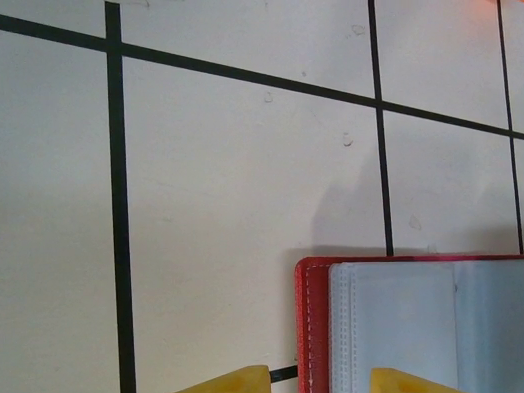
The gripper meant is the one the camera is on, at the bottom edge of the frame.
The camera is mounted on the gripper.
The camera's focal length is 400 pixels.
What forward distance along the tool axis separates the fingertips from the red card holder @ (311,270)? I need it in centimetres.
4.4 centimetres
